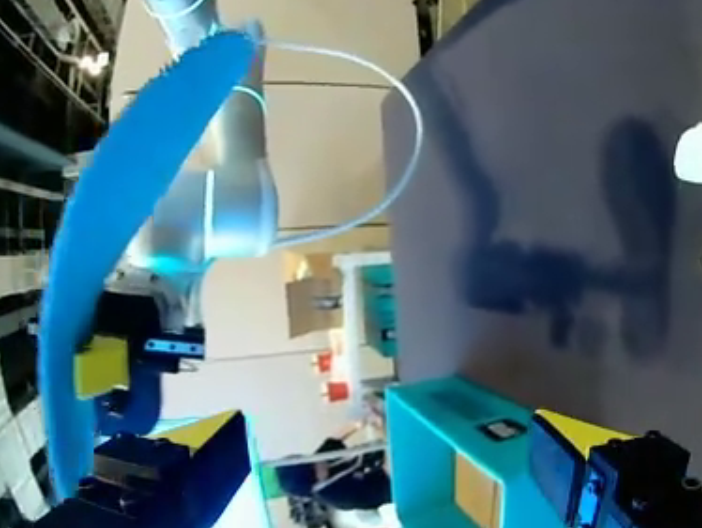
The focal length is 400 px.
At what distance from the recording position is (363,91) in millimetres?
2135

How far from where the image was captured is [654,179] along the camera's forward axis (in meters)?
0.29

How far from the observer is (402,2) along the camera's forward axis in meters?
2.14

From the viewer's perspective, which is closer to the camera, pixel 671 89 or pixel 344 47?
pixel 671 89

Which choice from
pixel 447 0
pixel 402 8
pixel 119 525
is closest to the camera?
pixel 119 525

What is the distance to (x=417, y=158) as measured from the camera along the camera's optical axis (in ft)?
2.67

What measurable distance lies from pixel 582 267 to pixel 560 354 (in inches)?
4.59

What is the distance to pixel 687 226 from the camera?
0.26m

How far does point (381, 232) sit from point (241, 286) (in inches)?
34.58

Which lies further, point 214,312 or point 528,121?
point 214,312

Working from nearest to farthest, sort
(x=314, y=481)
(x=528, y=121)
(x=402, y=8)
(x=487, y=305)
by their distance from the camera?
(x=528, y=121) < (x=487, y=305) < (x=314, y=481) < (x=402, y=8)

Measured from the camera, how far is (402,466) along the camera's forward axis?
0.68 m

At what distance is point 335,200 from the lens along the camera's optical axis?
220.9 cm

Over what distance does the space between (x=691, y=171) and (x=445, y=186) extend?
57.7cm

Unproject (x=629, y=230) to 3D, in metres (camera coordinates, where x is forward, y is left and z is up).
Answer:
(0.324, -0.276, 0.035)

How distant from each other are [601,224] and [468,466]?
20.62 inches

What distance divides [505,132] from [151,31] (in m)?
2.14

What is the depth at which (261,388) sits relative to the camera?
2395mm

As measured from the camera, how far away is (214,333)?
2268mm

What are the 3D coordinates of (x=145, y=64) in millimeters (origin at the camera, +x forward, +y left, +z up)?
(1769, 1152, 1077)

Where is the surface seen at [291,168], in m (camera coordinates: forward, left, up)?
(2.109, 0.328, 0.519)

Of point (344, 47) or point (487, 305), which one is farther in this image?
point (344, 47)

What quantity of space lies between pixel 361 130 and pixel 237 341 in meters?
1.43
